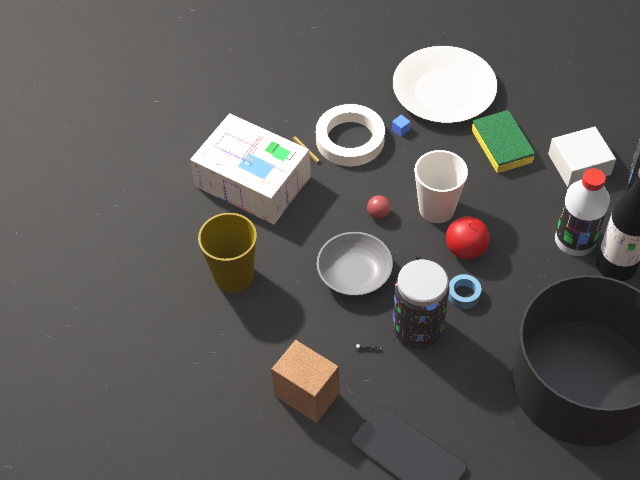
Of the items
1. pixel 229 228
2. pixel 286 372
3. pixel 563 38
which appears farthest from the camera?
pixel 563 38

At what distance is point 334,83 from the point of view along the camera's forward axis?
1802 mm

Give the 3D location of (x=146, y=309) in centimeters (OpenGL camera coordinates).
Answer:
(-25.3, -10.1, -155.5)

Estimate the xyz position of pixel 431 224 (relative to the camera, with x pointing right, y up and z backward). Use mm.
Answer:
(171, 24, -1630)

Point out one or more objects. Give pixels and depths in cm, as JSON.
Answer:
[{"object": "box", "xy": [251, 168], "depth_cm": 161.3}]

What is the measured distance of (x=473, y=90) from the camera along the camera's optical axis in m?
1.78

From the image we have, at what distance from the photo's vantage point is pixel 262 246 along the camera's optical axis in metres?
1.61

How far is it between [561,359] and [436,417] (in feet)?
0.65

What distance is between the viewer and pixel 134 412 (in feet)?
4.79

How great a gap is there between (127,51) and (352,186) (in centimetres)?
49.2

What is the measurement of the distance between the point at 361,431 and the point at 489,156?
516 millimetres

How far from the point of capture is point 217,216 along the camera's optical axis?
4.988 ft

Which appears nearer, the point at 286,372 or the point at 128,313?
the point at 286,372

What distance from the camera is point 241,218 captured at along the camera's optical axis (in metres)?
1.52

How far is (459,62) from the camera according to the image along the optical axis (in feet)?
5.93

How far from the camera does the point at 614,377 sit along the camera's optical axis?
4.823 feet

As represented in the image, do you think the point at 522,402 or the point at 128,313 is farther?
the point at 128,313

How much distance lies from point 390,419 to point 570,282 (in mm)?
305
